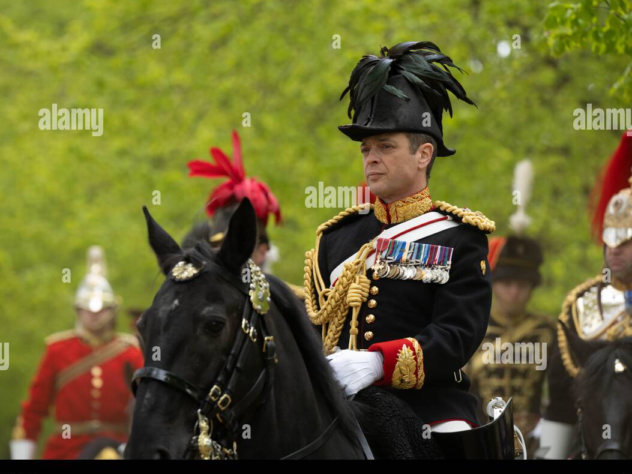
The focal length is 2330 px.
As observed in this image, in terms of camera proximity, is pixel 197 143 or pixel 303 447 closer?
pixel 303 447

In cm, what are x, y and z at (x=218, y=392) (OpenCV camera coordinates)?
(-34, 55, 820)

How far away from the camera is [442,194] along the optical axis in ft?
103

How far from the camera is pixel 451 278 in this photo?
32.4 feet

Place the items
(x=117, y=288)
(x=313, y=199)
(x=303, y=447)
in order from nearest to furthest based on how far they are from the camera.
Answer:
1. (x=303, y=447)
2. (x=313, y=199)
3. (x=117, y=288)

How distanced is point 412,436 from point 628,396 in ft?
20.1

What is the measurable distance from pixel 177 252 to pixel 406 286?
1.36m

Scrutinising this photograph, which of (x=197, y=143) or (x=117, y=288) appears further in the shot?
(x=117, y=288)

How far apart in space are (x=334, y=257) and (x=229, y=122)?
932 inches

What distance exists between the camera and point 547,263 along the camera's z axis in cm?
3307

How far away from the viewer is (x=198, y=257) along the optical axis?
8.65 meters

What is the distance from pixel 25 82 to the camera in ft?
130

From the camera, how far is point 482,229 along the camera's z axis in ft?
33.0

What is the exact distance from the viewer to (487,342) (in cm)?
2379

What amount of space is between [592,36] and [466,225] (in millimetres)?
6267

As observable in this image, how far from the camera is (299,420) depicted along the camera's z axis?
9.11 metres

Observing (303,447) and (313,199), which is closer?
(303,447)

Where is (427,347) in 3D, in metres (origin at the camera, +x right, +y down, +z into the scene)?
(0.45, 0.45, 9.41)

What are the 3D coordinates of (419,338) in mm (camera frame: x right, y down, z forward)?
(422, 413, 9522)

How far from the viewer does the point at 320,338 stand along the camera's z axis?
9.51 m

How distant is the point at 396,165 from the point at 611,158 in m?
10.3

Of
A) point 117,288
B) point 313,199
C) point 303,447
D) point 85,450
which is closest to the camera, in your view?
point 303,447

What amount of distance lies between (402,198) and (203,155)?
23.1 m
